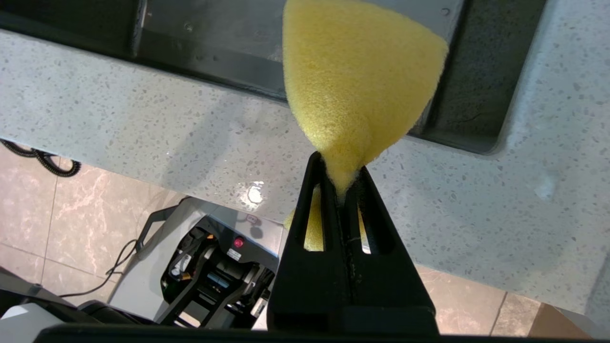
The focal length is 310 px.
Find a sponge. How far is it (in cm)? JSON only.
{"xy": [365, 55], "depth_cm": 11.3}
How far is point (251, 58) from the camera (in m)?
0.497
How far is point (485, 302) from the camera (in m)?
1.145
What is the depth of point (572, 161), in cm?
23.8
